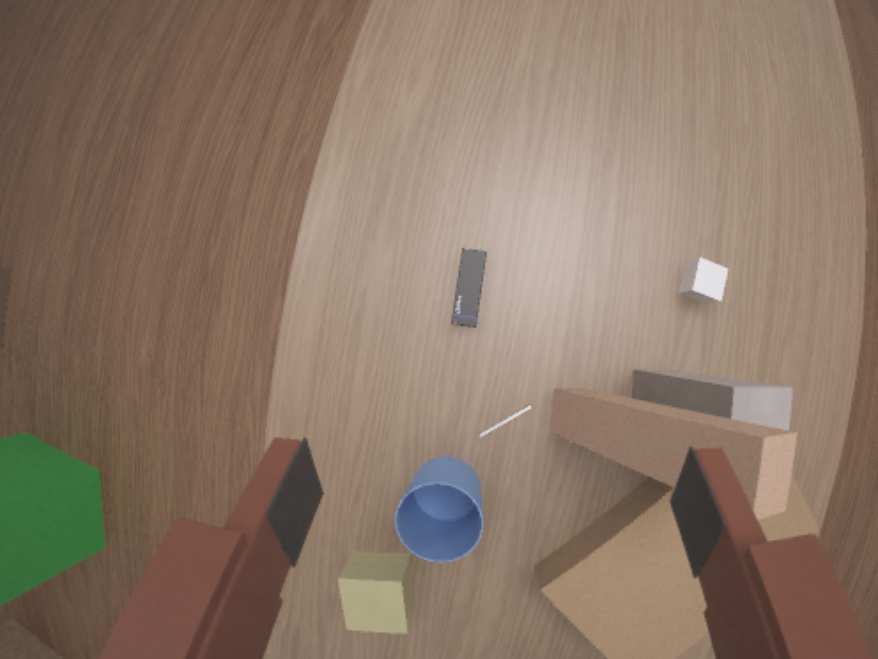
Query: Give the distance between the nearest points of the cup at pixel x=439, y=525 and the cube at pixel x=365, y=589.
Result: approximately 45mm
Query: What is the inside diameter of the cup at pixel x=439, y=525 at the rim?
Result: approximately 65mm
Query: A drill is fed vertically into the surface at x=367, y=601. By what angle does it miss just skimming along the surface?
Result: approximately 90 degrees
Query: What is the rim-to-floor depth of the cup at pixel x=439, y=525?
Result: approximately 83mm
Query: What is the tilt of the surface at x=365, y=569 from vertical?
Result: approximately 0 degrees
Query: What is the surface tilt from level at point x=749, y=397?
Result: approximately 2 degrees
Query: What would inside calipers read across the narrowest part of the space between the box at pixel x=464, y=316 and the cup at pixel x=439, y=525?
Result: approximately 120mm
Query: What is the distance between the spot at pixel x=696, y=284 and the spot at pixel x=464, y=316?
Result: approximately 212mm
